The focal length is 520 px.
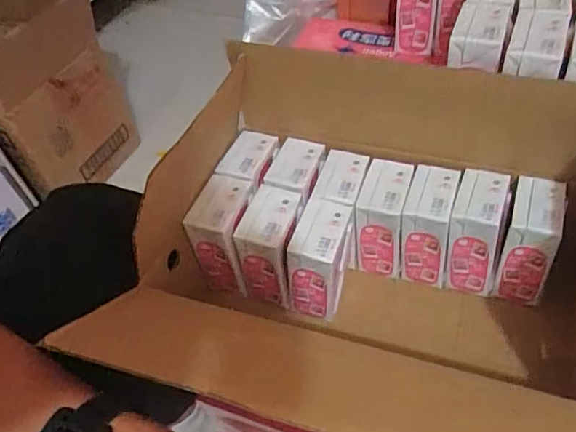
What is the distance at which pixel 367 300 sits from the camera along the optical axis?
54.5cm

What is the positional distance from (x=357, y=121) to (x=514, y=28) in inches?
6.14

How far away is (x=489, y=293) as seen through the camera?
1.622ft

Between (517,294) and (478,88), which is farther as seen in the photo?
(517,294)

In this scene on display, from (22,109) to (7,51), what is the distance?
32.1cm

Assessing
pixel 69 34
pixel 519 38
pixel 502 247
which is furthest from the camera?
pixel 69 34

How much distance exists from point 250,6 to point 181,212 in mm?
315

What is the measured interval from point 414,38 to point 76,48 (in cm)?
83.1

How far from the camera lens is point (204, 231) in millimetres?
465

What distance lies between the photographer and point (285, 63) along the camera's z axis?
1.511ft

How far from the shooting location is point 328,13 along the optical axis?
67.2 cm

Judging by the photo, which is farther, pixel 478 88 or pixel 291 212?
pixel 291 212

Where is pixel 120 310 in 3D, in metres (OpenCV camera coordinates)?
(-0.120, 0.068, 0.382)

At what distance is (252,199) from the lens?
48.2cm

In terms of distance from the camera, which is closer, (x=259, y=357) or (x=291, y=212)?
(x=259, y=357)

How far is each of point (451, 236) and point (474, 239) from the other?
0.066 feet

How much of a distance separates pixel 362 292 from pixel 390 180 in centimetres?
13.0

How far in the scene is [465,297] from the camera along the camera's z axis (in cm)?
50.7

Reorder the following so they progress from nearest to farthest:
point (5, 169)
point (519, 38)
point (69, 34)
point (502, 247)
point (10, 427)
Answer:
point (10, 427) < point (519, 38) < point (502, 247) < point (5, 169) < point (69, 34)

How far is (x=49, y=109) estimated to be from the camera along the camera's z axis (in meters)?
1.00

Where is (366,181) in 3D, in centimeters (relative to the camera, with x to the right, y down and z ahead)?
(7.3, -3.2, 48.2)

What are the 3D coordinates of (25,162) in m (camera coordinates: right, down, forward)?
(-0.487, -0.100, 1.006)

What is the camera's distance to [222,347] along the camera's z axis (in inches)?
13.53
